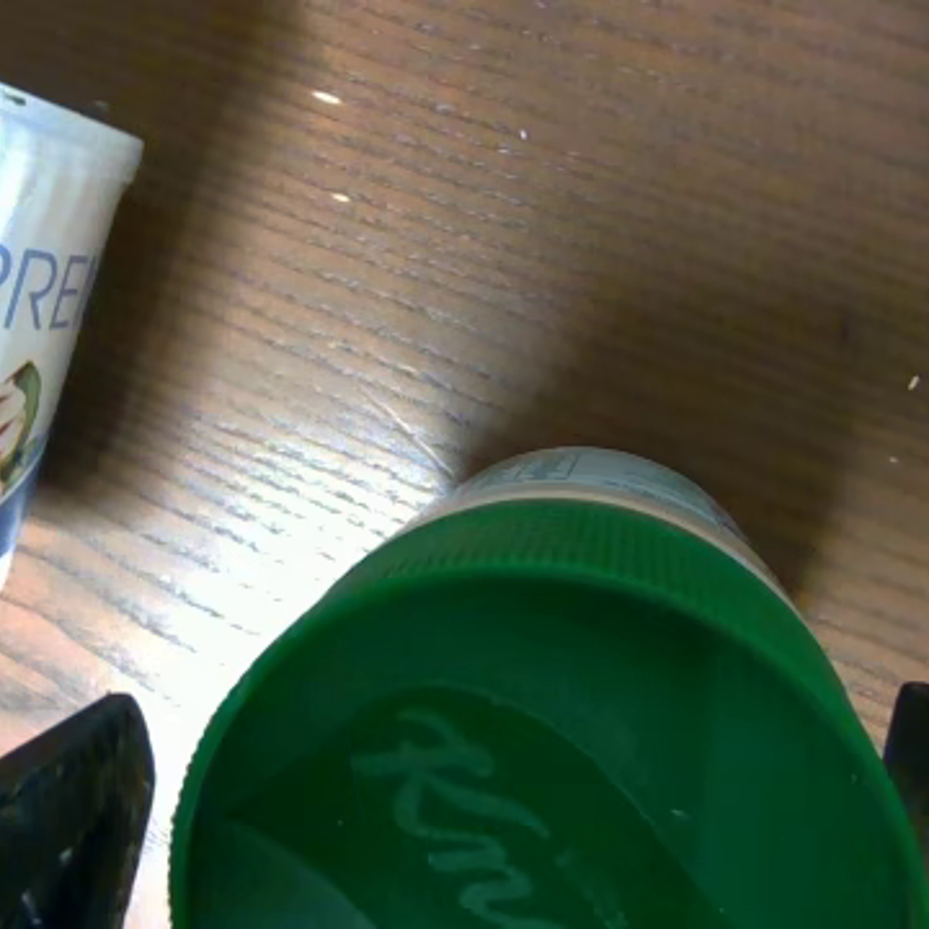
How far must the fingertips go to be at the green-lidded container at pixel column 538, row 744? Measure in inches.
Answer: 1.1 in
